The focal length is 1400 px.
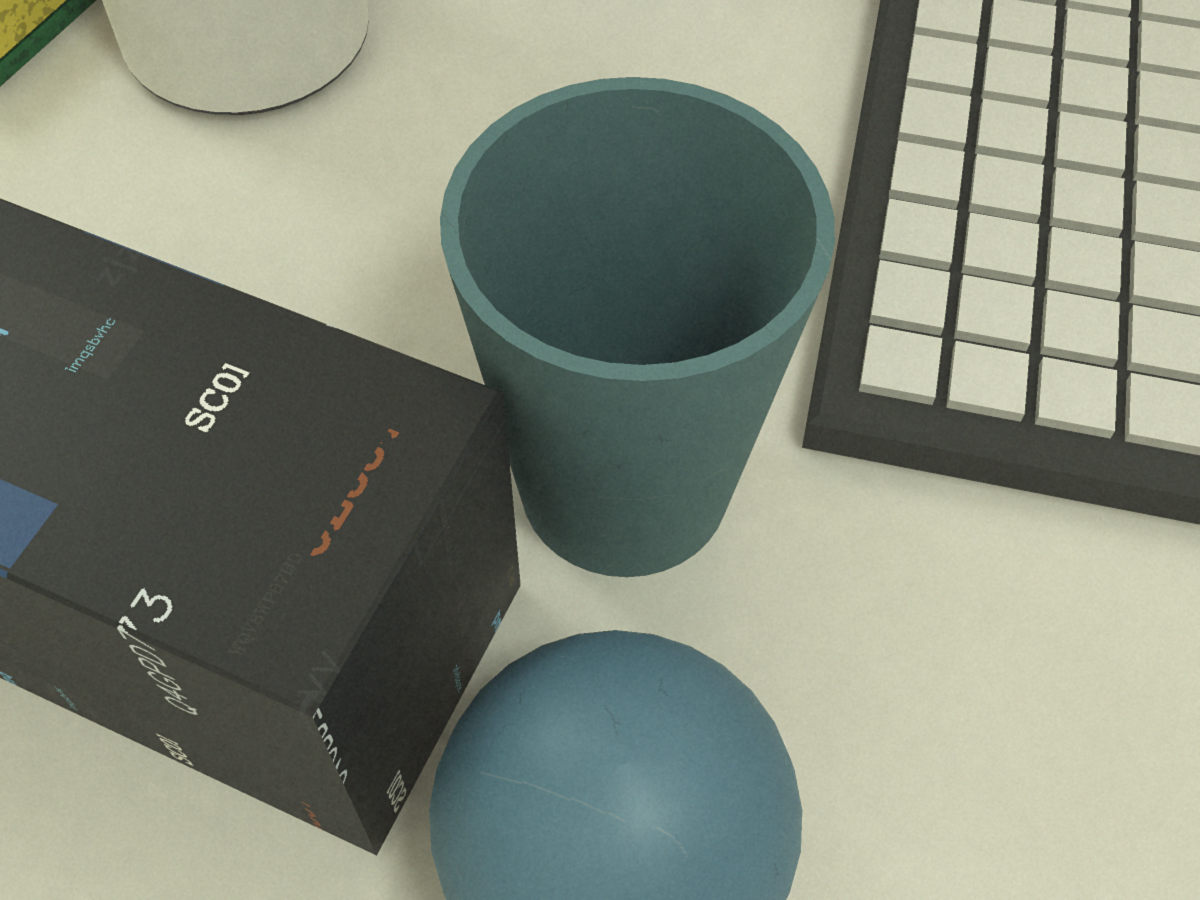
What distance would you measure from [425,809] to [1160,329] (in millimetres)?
189

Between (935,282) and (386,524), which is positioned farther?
(935,282)

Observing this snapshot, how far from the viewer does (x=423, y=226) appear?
346 mm

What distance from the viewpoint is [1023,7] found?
364 mm

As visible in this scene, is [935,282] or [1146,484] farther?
[935,282]

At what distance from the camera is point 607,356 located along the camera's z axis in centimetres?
30.3

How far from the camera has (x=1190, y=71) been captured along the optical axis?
35.3cm

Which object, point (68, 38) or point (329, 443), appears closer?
point (329, 443)

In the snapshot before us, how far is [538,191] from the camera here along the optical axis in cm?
25.9

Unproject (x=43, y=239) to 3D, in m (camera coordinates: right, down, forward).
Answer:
(-0.098, -0.037, 0.247)

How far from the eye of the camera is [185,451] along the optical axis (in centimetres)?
22.4

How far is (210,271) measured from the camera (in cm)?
33.8

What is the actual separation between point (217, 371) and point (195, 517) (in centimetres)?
2.8

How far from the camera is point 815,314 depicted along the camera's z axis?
1.091ft

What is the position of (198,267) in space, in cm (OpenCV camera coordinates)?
(-9.7, -4.4, 33.8)

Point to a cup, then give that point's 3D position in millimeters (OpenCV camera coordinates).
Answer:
(637, 278), at (8, -35, 285)

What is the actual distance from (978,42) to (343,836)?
0.822ft

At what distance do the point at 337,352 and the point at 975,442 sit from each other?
140mm
